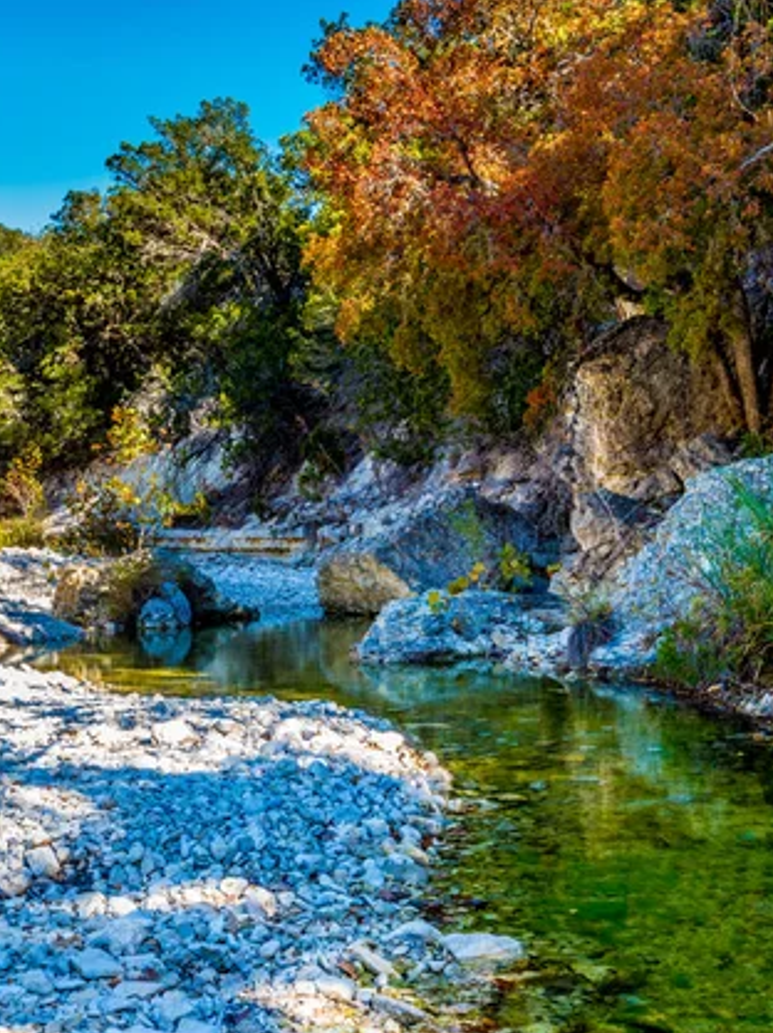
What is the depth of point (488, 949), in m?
3.92
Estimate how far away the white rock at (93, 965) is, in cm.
350.4
